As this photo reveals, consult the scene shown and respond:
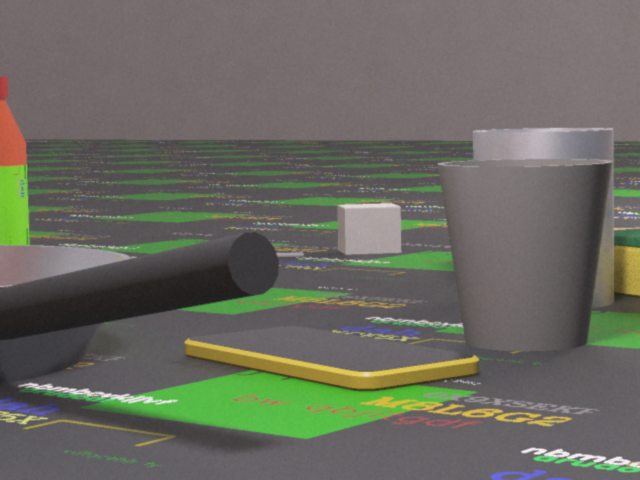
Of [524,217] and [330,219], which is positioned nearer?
[524,217]

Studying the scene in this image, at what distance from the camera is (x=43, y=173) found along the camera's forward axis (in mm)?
2778

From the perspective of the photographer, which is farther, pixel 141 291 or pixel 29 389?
pixel 29 389

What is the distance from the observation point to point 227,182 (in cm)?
239.2

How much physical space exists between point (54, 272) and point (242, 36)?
361.6 cm

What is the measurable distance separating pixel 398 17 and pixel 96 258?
3.350 meters

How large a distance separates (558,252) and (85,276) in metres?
0.247

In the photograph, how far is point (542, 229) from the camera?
2.624ft

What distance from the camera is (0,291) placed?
0.712m

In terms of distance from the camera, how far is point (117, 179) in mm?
2535

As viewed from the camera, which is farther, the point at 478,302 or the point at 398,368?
the point at 478,302

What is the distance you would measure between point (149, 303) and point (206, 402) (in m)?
0.080

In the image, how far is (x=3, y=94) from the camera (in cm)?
107.1

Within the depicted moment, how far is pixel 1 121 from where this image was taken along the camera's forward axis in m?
1.066

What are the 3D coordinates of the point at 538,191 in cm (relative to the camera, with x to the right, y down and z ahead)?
(10.0, -2.2, 79.6)

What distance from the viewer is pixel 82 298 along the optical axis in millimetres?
657

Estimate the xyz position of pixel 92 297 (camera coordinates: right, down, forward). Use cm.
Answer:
(-8.5, 2.2, 65.1)
